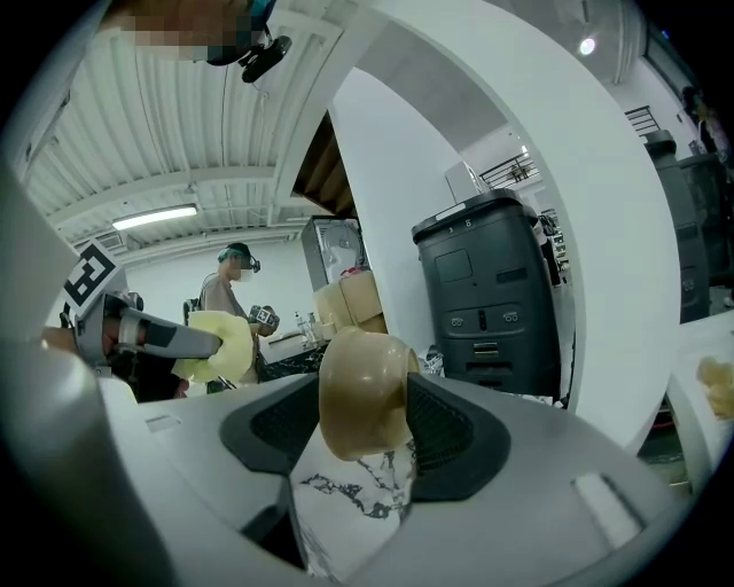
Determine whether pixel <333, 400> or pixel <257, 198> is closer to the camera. pixel <333, 400>
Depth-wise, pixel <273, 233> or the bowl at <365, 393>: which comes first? the bowl at <365, 393>
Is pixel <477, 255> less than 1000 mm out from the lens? yep
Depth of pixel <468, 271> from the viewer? around 649 mm
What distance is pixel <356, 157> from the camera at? around 967 mm
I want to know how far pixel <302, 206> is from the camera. around 2653 mm
